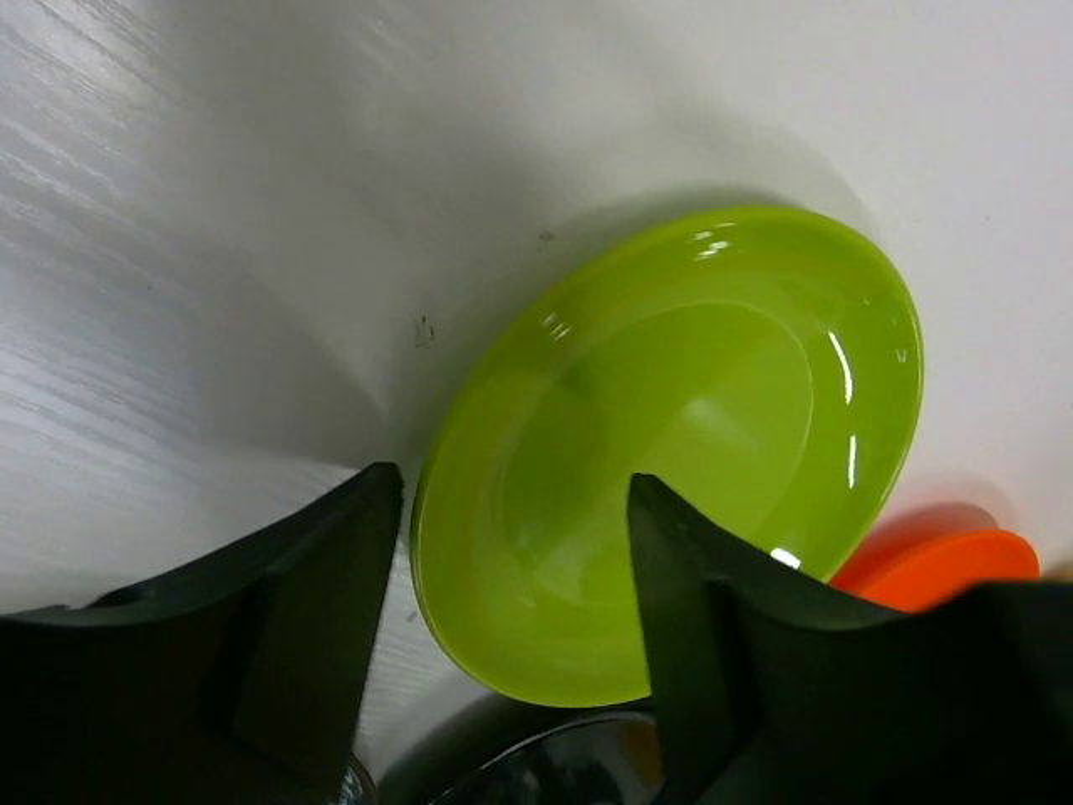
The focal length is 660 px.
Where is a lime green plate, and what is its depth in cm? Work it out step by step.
Position in the image: (731, 356)
Edges: (423, 604), (907, 291)
Apparent size = sqrt((907 - 423)^2 + (604 - 291)^2) = 576 px
Actual size: about 14.6 cm
Distance = focal length * actual size / apparent size = 660 * 14.6 / 576 = 16.7 cm
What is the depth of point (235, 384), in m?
0.131
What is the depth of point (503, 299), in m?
0.145
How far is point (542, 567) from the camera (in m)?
0.184
